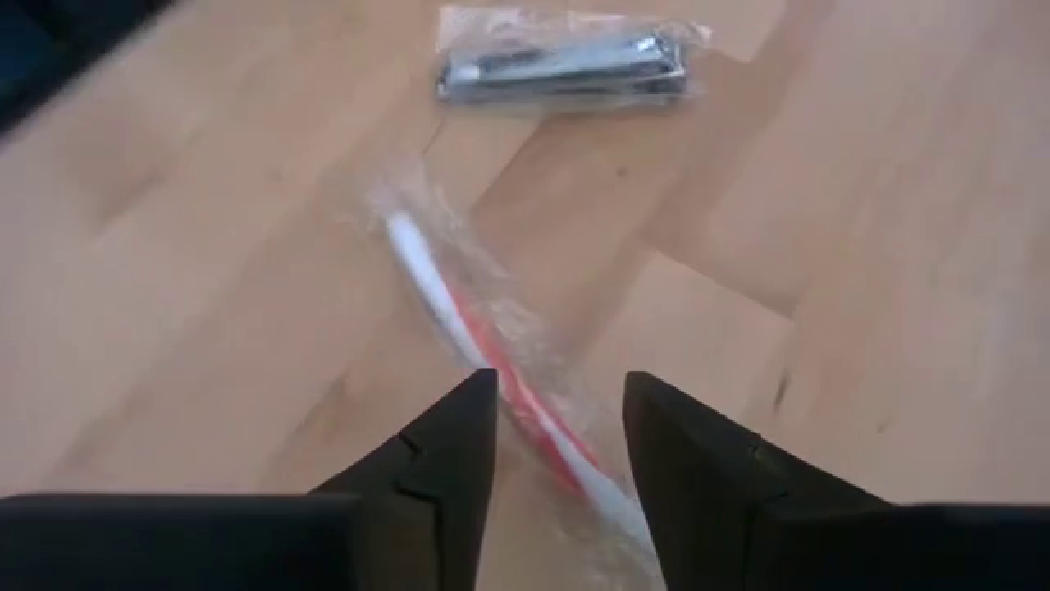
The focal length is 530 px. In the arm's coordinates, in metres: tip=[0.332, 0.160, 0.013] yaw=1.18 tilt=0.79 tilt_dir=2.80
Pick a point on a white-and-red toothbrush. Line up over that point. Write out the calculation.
White-and-red toothbrush: at (486, 352)
Where the gripper would land: (568, 417)
Error right in the image ~ -0.021 m
Error up in the image ~ 0.016 m
Image right, in the arm's axes = (cos(yaw), sin(yaw)) = (cos(1.18), sin(1.18)) = (0.381, 0.925)
Image up, in the arm's axes = (-sin(yaw), cos(yaw)) = (-0.925, 0.381)
Move = error right * image right + error up * image up = -0.021 * (0.381, 0.925) + 0.016 * (-0.925, 0.381) = (-0.023, -0.013) m
Target = tip + move = (0.332, 0.160) + (-0.023, -0.013) = (0.309, 0.147) m
Length of the move = sqrt((-0.023)**2 + (-0.013)**2) = 0.026 m
Lined up already (within 0.02 m)? 0.026 >= 0.02, so no
